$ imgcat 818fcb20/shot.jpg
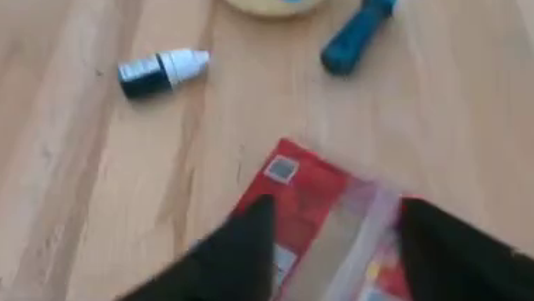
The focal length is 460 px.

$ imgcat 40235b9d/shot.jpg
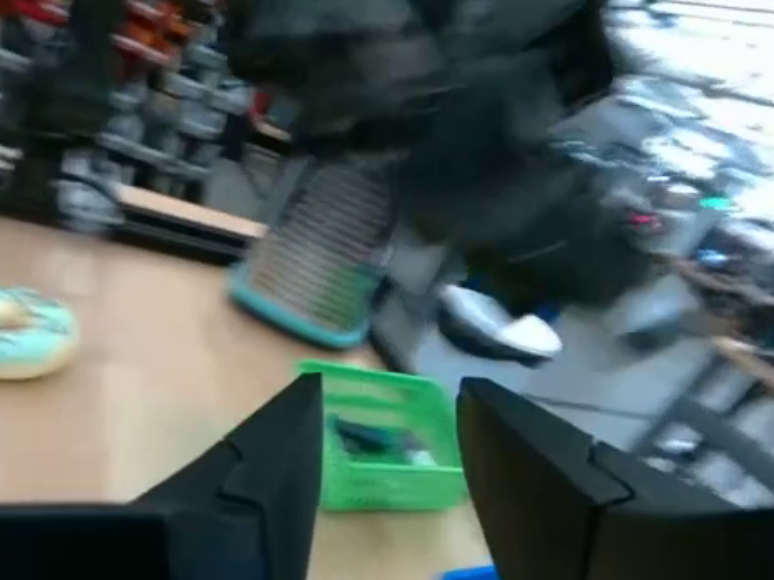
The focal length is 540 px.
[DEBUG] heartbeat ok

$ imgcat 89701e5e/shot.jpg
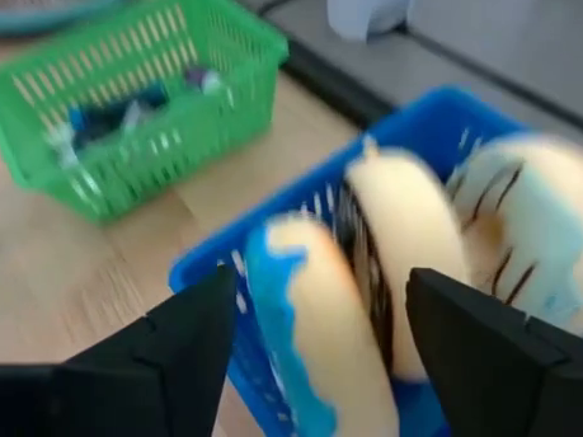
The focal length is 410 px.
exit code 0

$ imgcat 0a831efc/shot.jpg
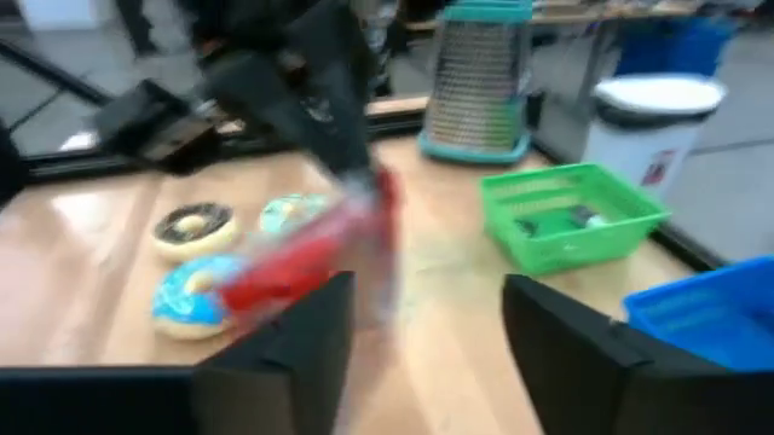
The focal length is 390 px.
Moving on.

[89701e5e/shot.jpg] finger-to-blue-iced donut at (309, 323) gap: 0.012 m
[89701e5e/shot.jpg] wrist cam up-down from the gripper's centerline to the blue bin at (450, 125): up: 0.026 m
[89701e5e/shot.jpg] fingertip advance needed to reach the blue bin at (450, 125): 0.094 m
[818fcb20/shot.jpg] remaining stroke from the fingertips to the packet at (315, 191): 0.097 m
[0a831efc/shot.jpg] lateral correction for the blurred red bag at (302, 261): left: 0.040 m
